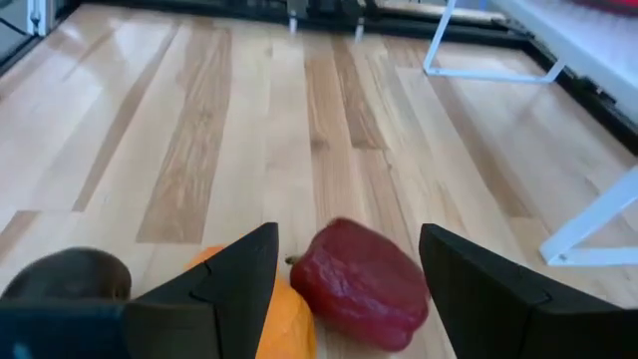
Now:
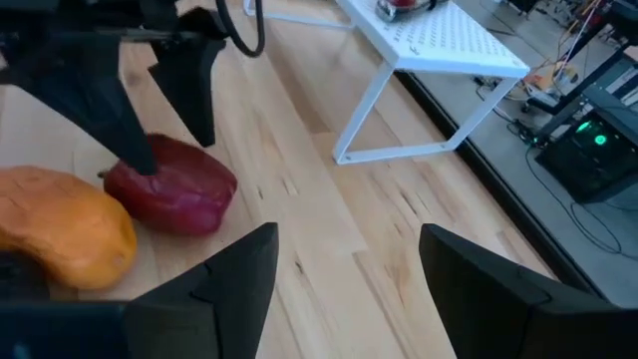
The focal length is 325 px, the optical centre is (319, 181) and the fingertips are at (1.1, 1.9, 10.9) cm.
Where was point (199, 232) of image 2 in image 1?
[384, 349]
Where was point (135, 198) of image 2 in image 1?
[321, 298]
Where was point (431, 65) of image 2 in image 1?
out of view
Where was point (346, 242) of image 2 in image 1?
out of view
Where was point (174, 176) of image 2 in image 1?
[365, 280]
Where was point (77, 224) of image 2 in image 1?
[269, 333]
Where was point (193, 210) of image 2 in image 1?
[383, 324]
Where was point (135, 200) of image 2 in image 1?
[321, 300]
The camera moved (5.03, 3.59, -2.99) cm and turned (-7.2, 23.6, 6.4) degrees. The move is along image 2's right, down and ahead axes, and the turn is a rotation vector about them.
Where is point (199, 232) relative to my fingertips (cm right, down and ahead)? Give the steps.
Same point in image 1: (384, 349)
Lens distortion: small
Corrected for the turn = (384, 349) rotated by (7.2, -23.6, -6.4) degrees = (264, 299)
Disparity in y = 299 - 232 = 67 px
Pixels from centre = 299 - 181 = 118 px
Depth = (focal length * move down - pixels from centre * move ahead) / disparity = (325 * 3.59 - 118 * (-2.99)) / 67 = (1166.75 - (-352.82)) / 67 = 1519.57 / 67 = 22.7 cm
Right of the camera = (x - centre x) * depth / focal length = (199 - 319) * 22.7 / 325 = -8.4 cm
Down from the camera = (y - centre y) * depth / focal length = (232 - 181) * 22.7 / 325 = 3.6 cm
Offset = (right, down, depth) - fingertips = (-8.4, 3.6, 22.7) - (1.1, 1.9, 10.9) = (-9.5, 1.7, 11.8) cm
Between the fingers? no
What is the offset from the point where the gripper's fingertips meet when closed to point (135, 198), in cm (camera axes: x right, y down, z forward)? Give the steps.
Same point in image 1: (321, 298)
Lens distortion: small
Corrected for the turn = (321, 298) rotated by (7.2, -23.6, -6.4) degrees = (194, 267)
Disparity in y = 267 - 198 = 69 px
Pixels from centre = 267 - 181 = 86 px
Depth = (focal length * move down - pixels from centre * move ahead) / disparity = (325 * 3.59 - 86 * (-2.99)) / 69 = (1166.75 - (-257.14)) / 69 = 1423.89 / 69 = 20.6 cm
Right of the camera = (x - centre x) * depth / focal length = (135 - 319) * 20.6 / 325 = -11.7 cm
Down from the camera = (y - centre y) * depth / focal length = (198 - 181) * 20.6 / 325 = 1.1 cm
Offset = (right, down, depth) - fingertips = (-11.7, 1.1, 20.6) - (1.1, 1.9, 10.9) = (-12.8, -0.8, 9.7) cm
Between the fingers? no
